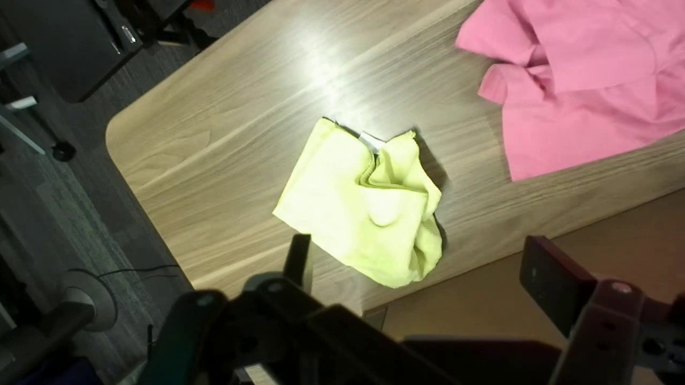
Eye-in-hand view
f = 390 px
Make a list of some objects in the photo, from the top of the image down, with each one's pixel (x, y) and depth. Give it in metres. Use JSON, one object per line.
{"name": "pink cloth", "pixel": [577, 82], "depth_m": 0.377}
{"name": "black office chair", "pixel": [62, 151], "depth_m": 1.518}
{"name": "yellow cloth", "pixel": [374, 214], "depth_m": 0.467}
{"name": "cardboard box", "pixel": [643, 246], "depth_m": 0.368}

